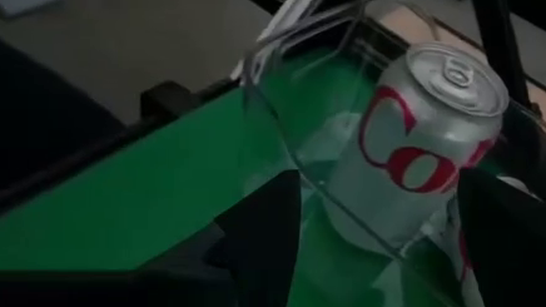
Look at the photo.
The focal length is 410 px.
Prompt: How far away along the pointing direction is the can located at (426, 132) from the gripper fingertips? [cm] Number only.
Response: 7.4

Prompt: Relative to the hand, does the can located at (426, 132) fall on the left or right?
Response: right

